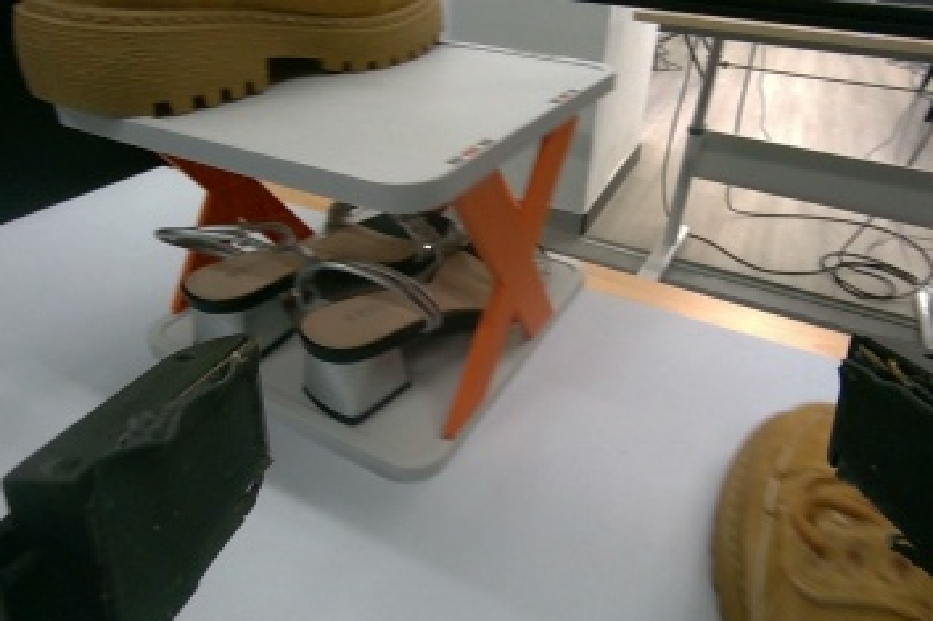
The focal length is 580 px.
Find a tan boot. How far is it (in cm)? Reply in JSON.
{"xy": [120, 59], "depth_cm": 26.0}
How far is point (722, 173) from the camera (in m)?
1.674
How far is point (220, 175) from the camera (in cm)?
40.6
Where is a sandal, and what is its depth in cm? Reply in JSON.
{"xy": [355, 331], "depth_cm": 32.5}
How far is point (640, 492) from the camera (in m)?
0.317
